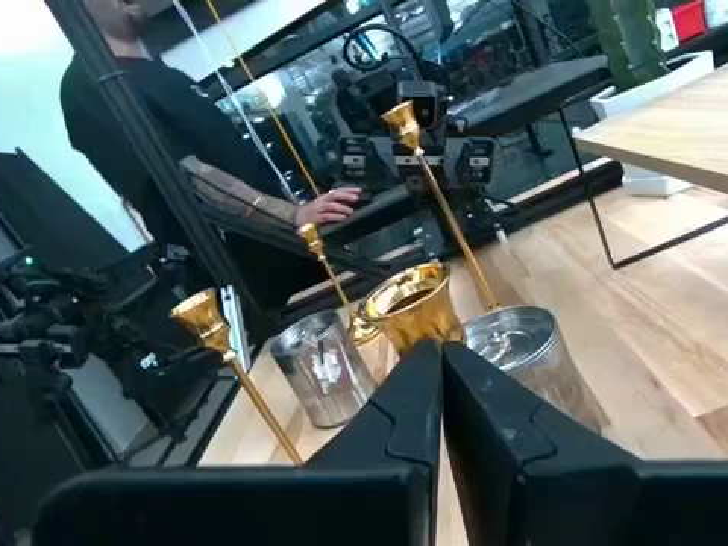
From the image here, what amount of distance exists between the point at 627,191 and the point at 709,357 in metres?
0.404

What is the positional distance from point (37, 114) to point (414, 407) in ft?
6.178

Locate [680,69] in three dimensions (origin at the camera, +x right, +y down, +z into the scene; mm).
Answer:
(366, -237, 539)

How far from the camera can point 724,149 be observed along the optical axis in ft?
0.840

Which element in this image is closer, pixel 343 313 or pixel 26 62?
pixel 343 313

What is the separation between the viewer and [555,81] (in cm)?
89.5

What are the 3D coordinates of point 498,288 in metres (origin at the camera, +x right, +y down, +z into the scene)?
(0.163, 0.019, 0.583)

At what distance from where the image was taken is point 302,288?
0.997m

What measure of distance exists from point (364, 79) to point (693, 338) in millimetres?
459

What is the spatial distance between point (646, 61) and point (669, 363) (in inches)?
17.66

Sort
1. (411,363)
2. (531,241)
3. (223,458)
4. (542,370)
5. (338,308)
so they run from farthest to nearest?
(338,308)
(531,241)
(223,458)
(542,370)
(411,363)

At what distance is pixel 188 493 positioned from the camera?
35mm

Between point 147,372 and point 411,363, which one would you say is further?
point 147,372

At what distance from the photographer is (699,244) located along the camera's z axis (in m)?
0.454

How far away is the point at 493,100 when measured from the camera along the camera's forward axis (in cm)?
102.6

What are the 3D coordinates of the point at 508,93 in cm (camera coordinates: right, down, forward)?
(30.8, -38.1, 102.0)

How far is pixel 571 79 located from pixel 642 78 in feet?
0.881

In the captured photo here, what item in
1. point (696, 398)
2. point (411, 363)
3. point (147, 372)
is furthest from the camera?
point (147, 372)

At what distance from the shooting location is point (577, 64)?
91.9cm

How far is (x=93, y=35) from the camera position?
69.2 cm

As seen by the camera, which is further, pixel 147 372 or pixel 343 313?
pixel 147 372

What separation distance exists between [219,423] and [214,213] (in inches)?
12.71

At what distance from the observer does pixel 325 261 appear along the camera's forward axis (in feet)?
2.073
